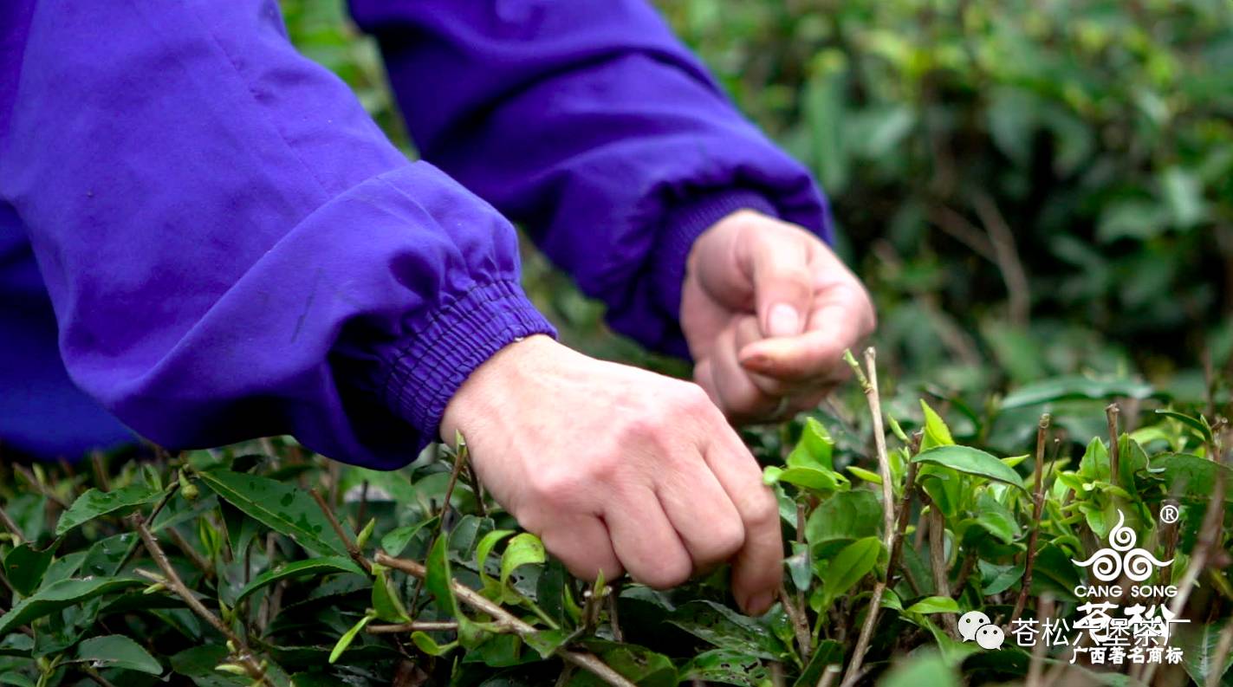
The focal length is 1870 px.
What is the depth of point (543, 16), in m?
1.21
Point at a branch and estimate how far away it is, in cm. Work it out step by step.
Position in the image: (1035, 517)
Endpoints: (1017, 616), (1047, 413)
Apparent span = sqrt((1047 - 1017)^2 + (616 - 413)^2) = 205 px
Physical span ≈ 8.7 cm
Depth = focal length * physical span / apparent span = 1870 * 8.7 / 205 = 79.4 cm
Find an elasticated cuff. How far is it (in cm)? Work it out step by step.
Position in the image: (457, 349)
Endpoints: (392, 410), (522, 291)
Apparent span = sqrt((522 - 392)^2 + (410 - 291)^2) = 176 px
Physical span ≈ 7.8 cm
Depth = focal length * physical span / apparent span = 1870 * 7.8 / 176 = 82.9 cm
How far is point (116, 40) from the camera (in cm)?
86.3
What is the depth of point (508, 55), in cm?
120.2
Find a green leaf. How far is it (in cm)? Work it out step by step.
Position in the image: (1074, 392)
Endpoints: (1002, 398), (1151, 385)
Apparent span = sqrt((1151 - 1002)^2 + (398 - 385)^2) = 150 px
Physical span ≈ 8.2 cm
Depth = focal length * physical span / apparent span = 1870 * 8.2 / 150 = 102.2 cm
